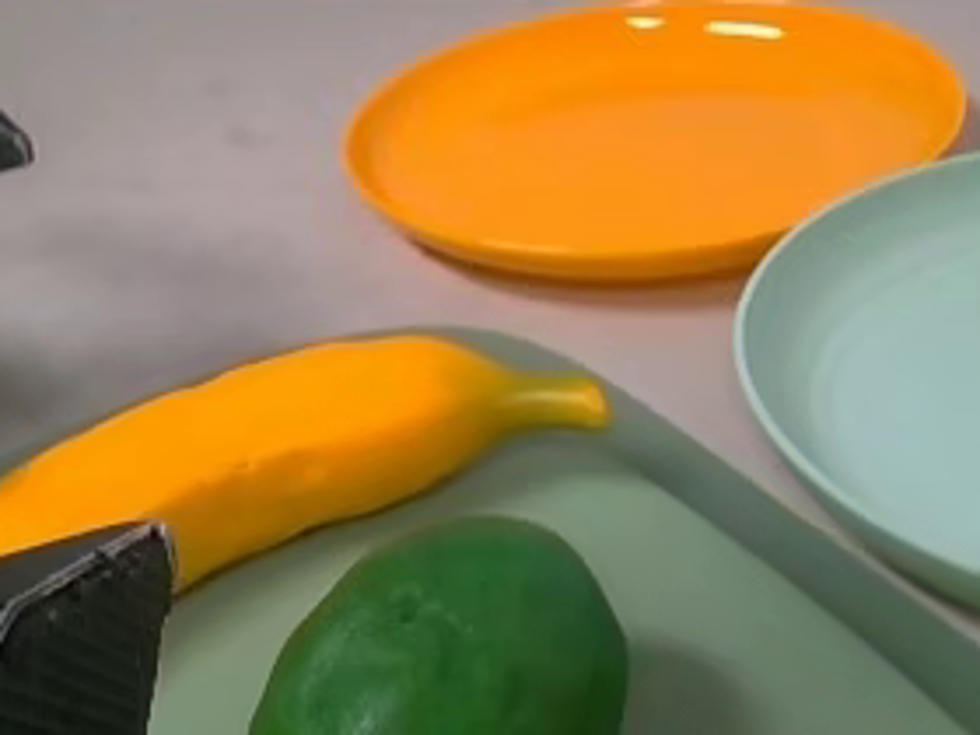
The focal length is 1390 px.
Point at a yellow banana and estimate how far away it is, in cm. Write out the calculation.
Pixel: (313, 435)
Edges: (126, 409), (194, 578)
Span in the image = sqrt((194 - 126)^2 + (578 - 409)^2) = 182 px
Physical span ≈ 3.8 cm
Depth = focal length * physical span / span in the image = 1390 * 3.8 / 182 = 29.0 cm
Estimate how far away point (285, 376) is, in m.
0.30
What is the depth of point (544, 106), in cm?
48.9
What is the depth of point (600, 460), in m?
0.31
